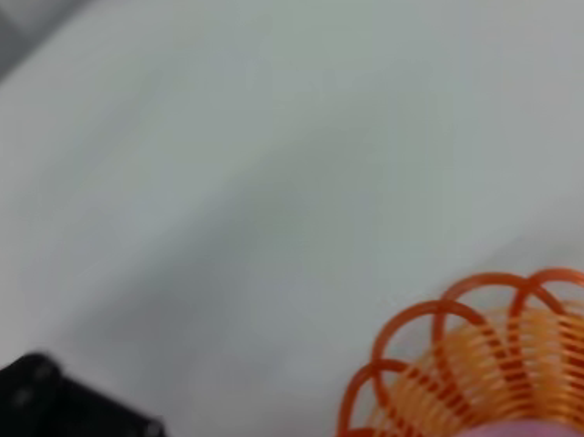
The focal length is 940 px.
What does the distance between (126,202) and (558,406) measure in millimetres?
281

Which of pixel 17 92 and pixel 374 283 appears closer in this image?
pixel 374 283

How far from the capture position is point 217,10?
582mm

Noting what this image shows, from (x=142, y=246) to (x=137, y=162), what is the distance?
6.7 centimetres

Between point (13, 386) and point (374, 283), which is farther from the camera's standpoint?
point (374, 283)

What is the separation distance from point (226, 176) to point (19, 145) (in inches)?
8.00

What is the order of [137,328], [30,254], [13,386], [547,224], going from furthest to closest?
1. [30,254]
2. [137,328]
3. [547,224]
4. [13,386]

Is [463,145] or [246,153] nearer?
[463,145]

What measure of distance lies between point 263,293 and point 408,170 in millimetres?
83

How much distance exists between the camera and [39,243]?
0.535 m

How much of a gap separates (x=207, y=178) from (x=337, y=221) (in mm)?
97

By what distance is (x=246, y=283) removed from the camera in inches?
16.72

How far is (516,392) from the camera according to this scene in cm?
30.7

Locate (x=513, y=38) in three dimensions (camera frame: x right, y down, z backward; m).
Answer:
(0.099, -0.081, -0.422)

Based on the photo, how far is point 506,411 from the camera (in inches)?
12.10

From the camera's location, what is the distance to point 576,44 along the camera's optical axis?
15.67 inches

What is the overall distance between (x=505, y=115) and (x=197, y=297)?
0.527 feet

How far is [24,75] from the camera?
0.677m

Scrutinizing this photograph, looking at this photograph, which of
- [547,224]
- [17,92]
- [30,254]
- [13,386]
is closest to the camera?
[13,386]

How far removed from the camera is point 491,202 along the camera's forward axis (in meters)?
0.375

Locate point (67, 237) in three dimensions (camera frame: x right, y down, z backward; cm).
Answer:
(-12.4, 1.0, -52.3)

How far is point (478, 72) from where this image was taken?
421 mm

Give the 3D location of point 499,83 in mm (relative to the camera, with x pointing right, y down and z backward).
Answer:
(90, -59, -410)
